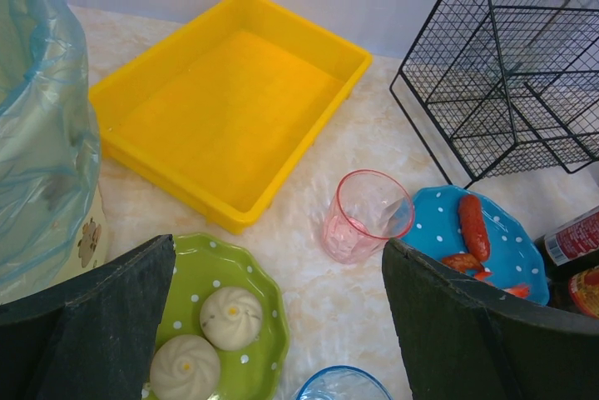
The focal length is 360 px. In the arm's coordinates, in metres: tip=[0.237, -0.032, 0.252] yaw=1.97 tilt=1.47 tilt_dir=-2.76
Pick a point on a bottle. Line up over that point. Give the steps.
Bottle: at (588, 296)
Going straight down, the gripper lands at: (229, 358)
Gap right in the image ≈ 0.387 m
Gap up in the image ≈ 0.070 m
Image right, in the arm's axes = (cos(yaw), sin(yaw)) = (cos(1.97), sin(1.97)) = (-0.389, 0.921)
Image up, in the arm's axes = (-sin(yaw), cos(yaw)) = (-0.921, -0.389)
Move = gap right × image right + gap up × image up = 0.387 × (-0.389, 0.921) + 0.070 × (-0.921, -0.389) = (-0.215, 0.329) m
Goal = tip + move = (0.237, -0.032) + (-0.215, 0.329) = (0.022, 0.297) m
Length of the move = √((-0.215)² + 0.329²) = 0.393 m
Lined up before moving (within 0.02 m)? 0.393 ≥ 0.02, so no
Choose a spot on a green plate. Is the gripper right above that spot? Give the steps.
Green plate: at (215, 264)
Going straight down, the gripper lands at: (229, 358)
Gap right in the image ≈ -0.021 m
Gap up in the image ≈ 0.091 m
Image right, in the arm's axes = (cos(yaw), sin(yaw)) = (cos(1.97), sin(1.97)) = (-0.389, 0.921)
Image up, in the arm's axes = (-sin(yaw), cos(yaw)) = (-0.921, -0.389)
Move = gap right × image right + gap up × image up = -0.021 × (-0.389, 0.921) + 0.091 × (-0.921, -0.389) = (-0.076, -0.055) m
Goal = tip + move = (0.237, -0.032) + (-0.076, -0.055) = (0.161, -0.087) m
Length of the move = √((-0.076)² + (-0.055)²) = 0.094 m
Lined up (within 0.02 m)? 0.094 ≥ 0.02, so no
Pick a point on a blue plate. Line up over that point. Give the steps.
Blue plate: at (514, 262)
Going straight down, the gripper lands at: (229, 358)
Gap right in the image ≈ 0.358 m
Gap up in the image ≈ 0.128 m
Image right, in the arm's axes = (cos(yaw), sin(yaw)) = (cos(1.97), sin(1.97)) = (-0.389, 0.921)
Image up, in the arm's axes = (-sin(yaw), cos(yaw)) = (-0.921, -0.389)
Move = gap right × image right + gap up × image up = 0.358 × (-0.389, 0.921) + 0.128 × (-0.921, -0.389) = (-0.257, 0.280) m
Goal = tip + move = (0.237, -0.032) + (-0.257, 0.280) = (-0.020, 0.248) m
Length of the move = √((-0.257)² + 0.280²) = 0.380 m
Lined up before moving (within 0.02 m)? 0.380 ≥ 0.02, so no
